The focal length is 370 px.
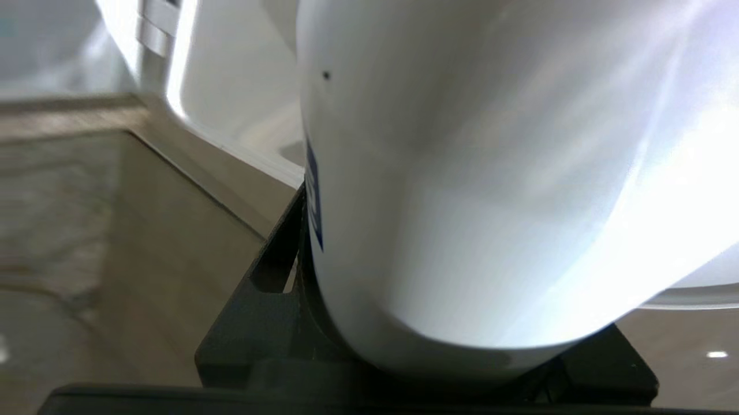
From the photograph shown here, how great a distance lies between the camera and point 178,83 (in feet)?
0.977

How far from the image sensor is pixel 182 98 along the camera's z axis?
305mm

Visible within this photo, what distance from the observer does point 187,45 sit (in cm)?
28.1
